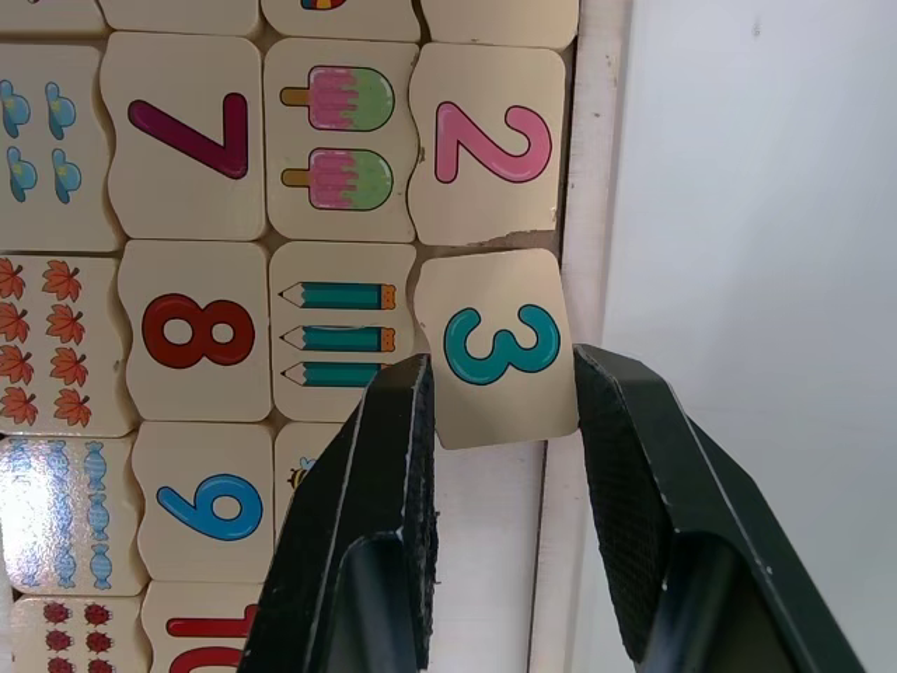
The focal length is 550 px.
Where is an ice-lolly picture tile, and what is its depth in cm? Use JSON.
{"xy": [182, 94], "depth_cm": 9.5}
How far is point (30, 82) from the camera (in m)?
0.095
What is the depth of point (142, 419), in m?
0.107
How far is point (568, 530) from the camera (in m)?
0.118
